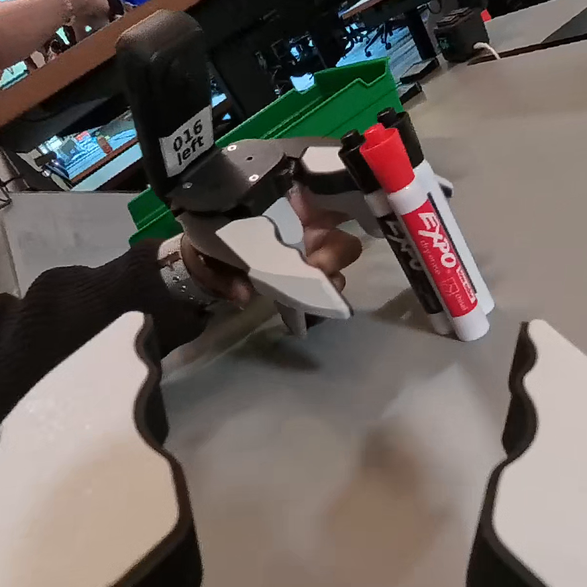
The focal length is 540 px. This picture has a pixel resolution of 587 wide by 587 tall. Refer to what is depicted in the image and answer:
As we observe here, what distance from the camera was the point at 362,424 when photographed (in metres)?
0.277

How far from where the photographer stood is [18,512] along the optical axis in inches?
2.96

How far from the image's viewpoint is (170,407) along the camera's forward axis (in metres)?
0.419

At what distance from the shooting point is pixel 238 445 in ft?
1.067

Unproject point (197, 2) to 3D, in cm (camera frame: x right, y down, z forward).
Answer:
(-12.4, -38.3, 77.8)

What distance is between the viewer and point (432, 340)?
303 mm

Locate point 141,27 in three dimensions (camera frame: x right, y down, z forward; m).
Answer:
(-0.072, -0.127, 0.283)

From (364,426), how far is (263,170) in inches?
6.22

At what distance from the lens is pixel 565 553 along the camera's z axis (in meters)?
0.065

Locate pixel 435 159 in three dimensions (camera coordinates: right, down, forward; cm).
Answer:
(14.0, -12.7, 53.0)

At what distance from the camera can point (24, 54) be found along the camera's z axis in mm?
823

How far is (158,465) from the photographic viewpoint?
8.3 cm

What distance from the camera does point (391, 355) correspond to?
0.313 metres
